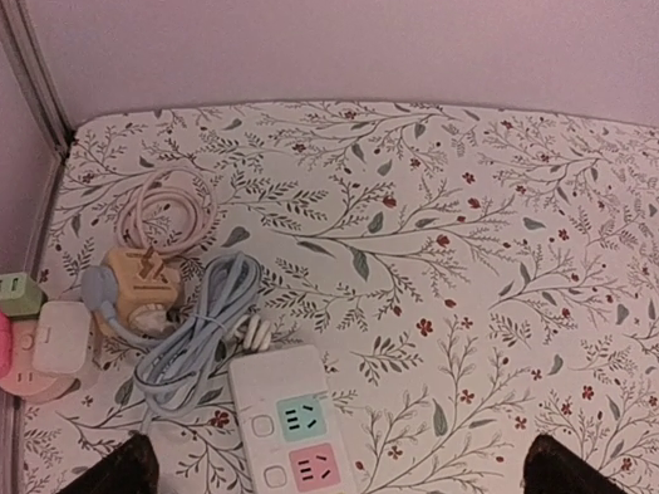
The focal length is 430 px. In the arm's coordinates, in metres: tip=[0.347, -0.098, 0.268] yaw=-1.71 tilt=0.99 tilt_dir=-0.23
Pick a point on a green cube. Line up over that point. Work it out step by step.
Green cube: pixel (15, 293)
Going straight down, the gripper lands at: (298, 478)
Error right in the image ≈ -0.251 m
Error up in the image ≈ 0.115 m
Image right, in the arm's axes = (cos(yaw), sin(yaw)) = (cos(-1.71), sin(-1.71)) = (-0.139, -0.990)
Image up, in the arm's axes = (-sin(yaw), cos(yaw)) = (0.990, -0.139)
Move = error right · image right + error up · image up = -0.251 · (-0.139, -0.990) + 0.115 · (0.990, -0.139) = (0.149, 0.233) m
New position = tip + move = (0.347, -0.098) + (0.149, 0.233) = (0.496, 0.135) m
Length of the move = √(0.149² + 0.233²) = 0.277 m
Lined up before the move (within 0.02 m)? 0.277 ≥ 0.02, so no
